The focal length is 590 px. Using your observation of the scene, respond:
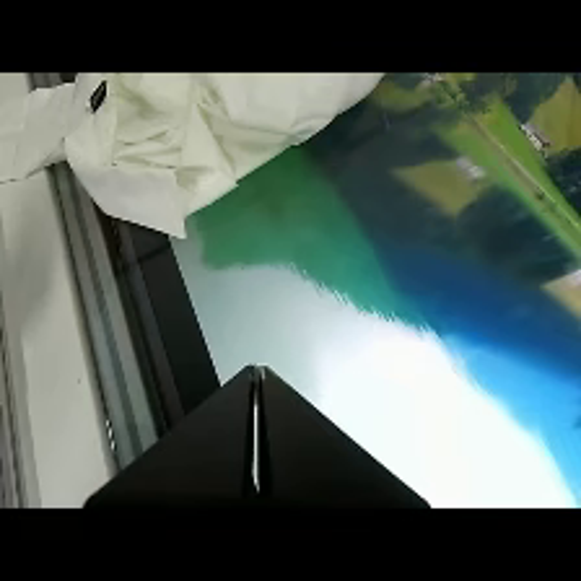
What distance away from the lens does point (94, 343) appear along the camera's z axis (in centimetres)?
56.1

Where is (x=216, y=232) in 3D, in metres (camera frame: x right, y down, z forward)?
(-0.034, -0.086, 0.567)

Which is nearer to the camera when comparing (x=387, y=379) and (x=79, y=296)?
(x=387, y=379)

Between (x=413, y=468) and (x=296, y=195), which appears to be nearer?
(x=413, y=468)

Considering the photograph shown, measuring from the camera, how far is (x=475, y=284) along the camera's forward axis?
0.437m

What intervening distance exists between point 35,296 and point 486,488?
46.8 centimetres

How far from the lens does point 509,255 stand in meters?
0.436

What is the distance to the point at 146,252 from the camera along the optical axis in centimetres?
59.8

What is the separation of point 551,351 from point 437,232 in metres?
0.128

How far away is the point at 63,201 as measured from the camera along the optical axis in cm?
68.9

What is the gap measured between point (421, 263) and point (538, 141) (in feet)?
0.448

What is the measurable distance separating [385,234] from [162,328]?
0.702ft

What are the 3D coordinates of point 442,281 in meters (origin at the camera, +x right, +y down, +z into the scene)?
(0.143, -0.031, 0.448)

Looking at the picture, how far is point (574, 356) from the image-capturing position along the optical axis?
0.389 m

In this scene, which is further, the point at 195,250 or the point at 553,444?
the point at 195,250

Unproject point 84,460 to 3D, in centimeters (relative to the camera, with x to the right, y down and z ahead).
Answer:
(-14.1, 11.6, 50.1)

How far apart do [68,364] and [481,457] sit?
0.369 m

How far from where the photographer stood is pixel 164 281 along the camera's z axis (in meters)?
0.572

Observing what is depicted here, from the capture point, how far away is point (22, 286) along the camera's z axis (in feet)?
2.089

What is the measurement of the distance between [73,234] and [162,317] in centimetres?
17.7

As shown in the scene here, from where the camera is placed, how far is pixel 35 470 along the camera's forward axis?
512 millimetres
